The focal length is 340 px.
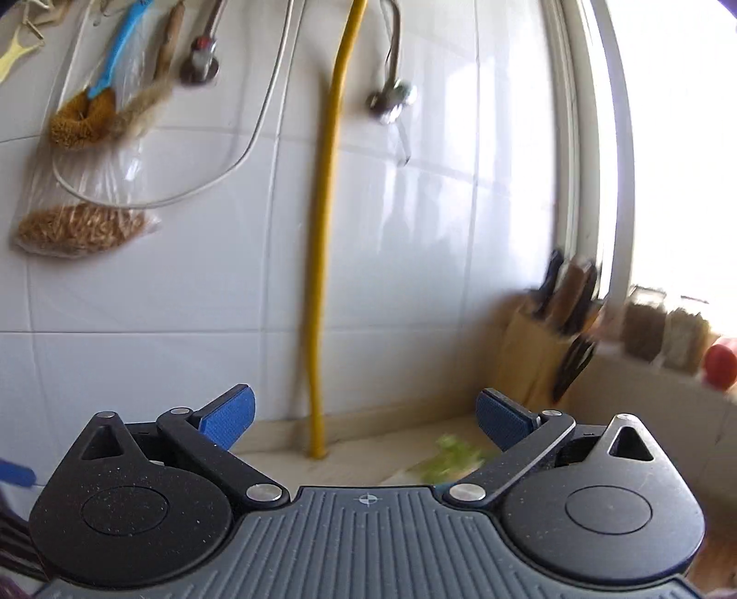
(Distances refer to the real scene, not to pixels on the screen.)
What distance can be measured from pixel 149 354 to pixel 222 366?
9.6 centimetres

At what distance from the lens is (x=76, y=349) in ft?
0.986

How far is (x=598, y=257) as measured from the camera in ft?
1.952

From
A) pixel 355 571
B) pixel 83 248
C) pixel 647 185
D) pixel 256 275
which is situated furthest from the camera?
pixel 647 185

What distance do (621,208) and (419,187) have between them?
39.1cm

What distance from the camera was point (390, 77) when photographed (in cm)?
38.8

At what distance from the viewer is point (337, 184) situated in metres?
0.414

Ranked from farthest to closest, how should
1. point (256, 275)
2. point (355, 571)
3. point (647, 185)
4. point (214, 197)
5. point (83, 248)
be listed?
point (647, 185), point (256, 275), point (214, 197), point (83, 248), point (355, 571)

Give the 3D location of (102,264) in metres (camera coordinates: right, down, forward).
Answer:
(-0.301, -0.053, 0.303)

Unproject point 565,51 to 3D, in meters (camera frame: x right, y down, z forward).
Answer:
(0.478, -0.628, 0.549)

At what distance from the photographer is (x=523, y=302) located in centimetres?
61.8

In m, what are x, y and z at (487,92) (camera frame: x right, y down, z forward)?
(0.211, -0.386, 0.492)

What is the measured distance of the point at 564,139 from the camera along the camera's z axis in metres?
0.589

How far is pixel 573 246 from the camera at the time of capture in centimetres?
62.9

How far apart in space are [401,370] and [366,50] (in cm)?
47.9

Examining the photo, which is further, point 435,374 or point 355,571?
point 435,374

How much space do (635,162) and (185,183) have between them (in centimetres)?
71.8

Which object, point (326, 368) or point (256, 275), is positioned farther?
point (326, 368)

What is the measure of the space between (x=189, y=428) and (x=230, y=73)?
0.415 metres

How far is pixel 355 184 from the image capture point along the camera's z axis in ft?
1.396

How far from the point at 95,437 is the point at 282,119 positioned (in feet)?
1.317

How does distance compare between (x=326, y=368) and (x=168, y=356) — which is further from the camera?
(x=326, y=368)

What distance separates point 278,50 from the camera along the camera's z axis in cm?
33.4
